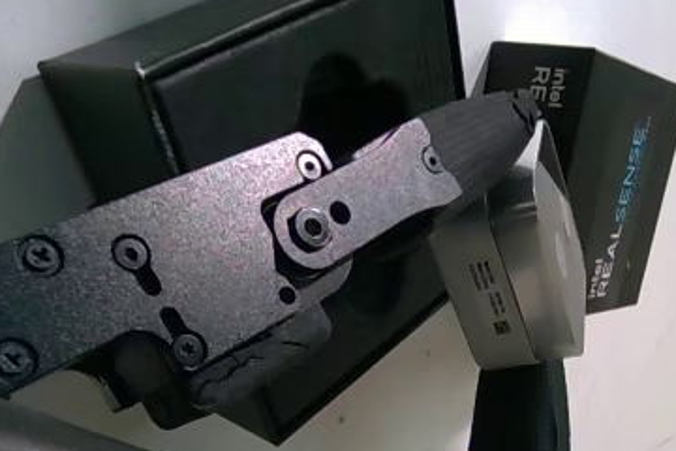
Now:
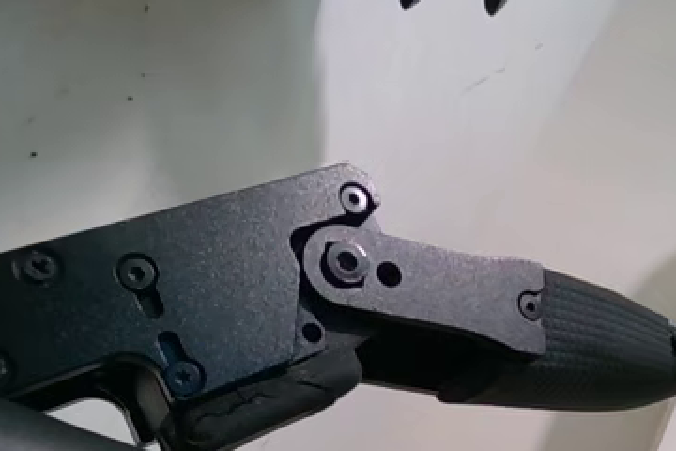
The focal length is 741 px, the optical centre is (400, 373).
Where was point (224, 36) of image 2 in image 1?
[423, 435]
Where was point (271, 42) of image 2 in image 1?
hidden
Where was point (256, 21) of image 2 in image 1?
[457, 416]
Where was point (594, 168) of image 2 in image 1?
out of view
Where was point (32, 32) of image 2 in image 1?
out of view
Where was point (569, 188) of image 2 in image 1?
out of view
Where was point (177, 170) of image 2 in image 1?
out of view
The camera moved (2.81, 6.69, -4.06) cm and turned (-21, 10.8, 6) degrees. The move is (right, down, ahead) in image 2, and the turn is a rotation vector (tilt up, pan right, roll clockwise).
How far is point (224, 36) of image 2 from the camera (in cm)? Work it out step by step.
Same point in image 1: (423, 435)
Lens distortion: small
Corrected for the turn = (423, 435) rotated by (21, -10.8, -6) degrees = (271, 161)
Parallax in y = 161 - 36 = 125 px
Pixels from centre = 161 - 373 = -212 px
Depth = (focal length · move down - pixels from centre · move ahead) / parallax = (741 · 6.69 - (-212) · (-4.06)) / 125 = (4957.29 - 860.72) / 125 = 4096.57 / 125 = 32.8 cm
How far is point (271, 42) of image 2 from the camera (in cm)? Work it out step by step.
Same point in image 1: hidden, so can't triangulate
Depth ≈ 35.4 cm
